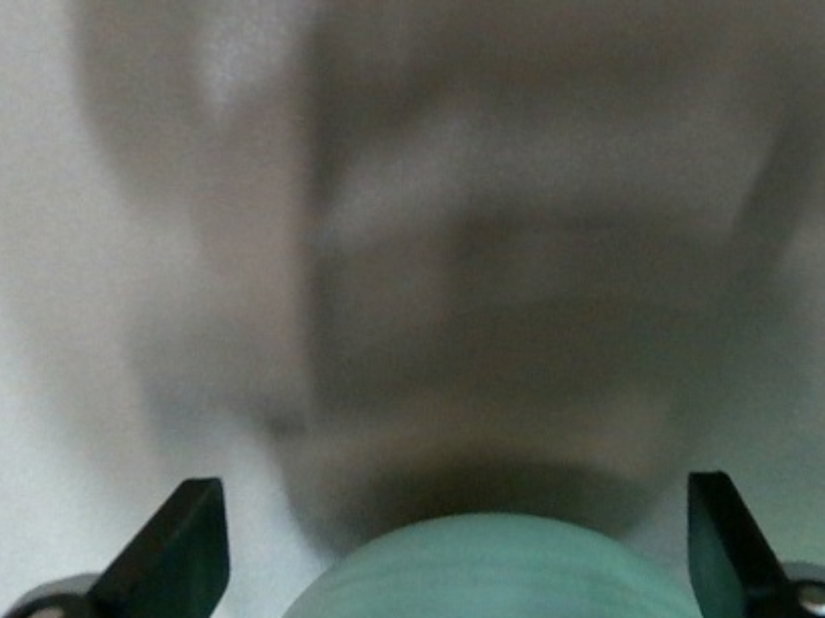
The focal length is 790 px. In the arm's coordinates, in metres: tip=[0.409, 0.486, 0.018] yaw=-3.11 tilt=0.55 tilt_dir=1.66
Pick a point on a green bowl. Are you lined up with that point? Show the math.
Green bowl: at (477, 600)
Where the gripper would land: (460, 483)
Gap right in the picture ≈ 0.004 m
Gap up in the picture ≈ 0.003 m
Picture right, in the arm's axes = (cos(yaw), sin(yaw)) = (cos(-3.11), sin(-3.11)) = (-1.000, -0.032)
Picture up, in the arm's axes = (-sin(yaw), cos(yaw)) = (0.032, -1.000)
Move = gap right · picture right + gap up · picture up = 0.004 · (-1.000, -0.032) + 0.003 · (0.032, -1.000) = (-0.004, -0.003) m
Goal = tip + move = (0.409, 0.486) + (-0.004, -0.003) = (0.405, 0.483) m
Length of the move = √((-0.004)² + (-0.003)²) = 0.005 m
Lined up (within 0.02 m)? 0.005 < 0.02, so yes
